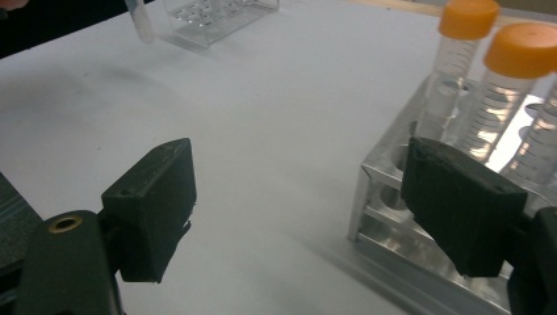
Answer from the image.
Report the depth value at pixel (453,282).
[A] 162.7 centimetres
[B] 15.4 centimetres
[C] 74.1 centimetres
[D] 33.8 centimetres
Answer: B
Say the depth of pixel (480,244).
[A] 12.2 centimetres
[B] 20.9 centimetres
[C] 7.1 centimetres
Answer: C
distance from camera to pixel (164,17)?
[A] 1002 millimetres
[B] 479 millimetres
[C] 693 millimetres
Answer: B
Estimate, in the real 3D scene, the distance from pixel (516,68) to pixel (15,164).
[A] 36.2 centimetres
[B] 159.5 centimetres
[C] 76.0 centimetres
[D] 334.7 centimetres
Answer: A
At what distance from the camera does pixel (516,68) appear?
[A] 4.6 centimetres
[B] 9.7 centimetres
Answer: B
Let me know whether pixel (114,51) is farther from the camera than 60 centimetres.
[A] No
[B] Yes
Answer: A
